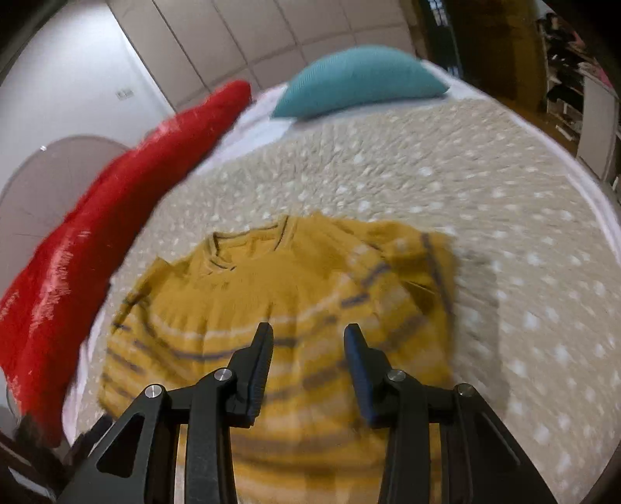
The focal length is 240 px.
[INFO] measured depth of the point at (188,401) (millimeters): 68
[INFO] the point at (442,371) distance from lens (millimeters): 125
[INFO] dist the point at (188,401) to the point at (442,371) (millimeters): 143
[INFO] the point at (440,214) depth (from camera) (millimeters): 222
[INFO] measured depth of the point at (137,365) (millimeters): 222
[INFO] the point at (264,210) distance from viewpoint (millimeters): 342
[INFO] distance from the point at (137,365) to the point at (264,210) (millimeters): 280
